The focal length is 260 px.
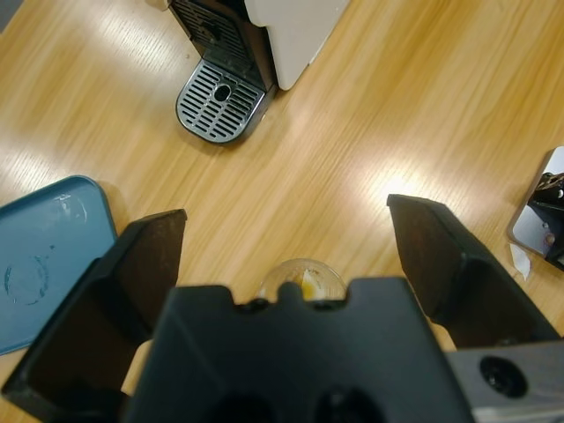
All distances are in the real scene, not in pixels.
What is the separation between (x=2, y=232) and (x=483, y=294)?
47.6 centimetres

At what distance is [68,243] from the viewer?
304mm

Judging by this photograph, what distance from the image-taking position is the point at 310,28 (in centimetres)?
24.8

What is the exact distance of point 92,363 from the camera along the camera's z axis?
6.9 centimetres

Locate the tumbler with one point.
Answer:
(300,280)

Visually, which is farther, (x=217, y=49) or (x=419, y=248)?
(x=217, y=49)

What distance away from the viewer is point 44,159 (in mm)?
317

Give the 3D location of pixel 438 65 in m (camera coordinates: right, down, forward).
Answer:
(0.162, -0.176, 0.280)

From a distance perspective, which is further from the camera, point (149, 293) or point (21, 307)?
point (21, 307)

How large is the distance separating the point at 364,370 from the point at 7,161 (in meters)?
0.477

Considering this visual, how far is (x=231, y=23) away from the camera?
0.619 ft

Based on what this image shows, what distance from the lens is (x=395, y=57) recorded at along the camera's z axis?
28.5cm

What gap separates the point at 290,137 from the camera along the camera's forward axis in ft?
0.949

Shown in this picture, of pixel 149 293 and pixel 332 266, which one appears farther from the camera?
pixel 332 266

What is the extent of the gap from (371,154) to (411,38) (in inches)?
5.45

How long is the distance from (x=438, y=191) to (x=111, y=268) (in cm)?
28.8

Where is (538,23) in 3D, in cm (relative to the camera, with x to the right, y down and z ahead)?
(28.0, -22.9, 27.3)

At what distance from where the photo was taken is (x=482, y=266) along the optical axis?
0.237ft
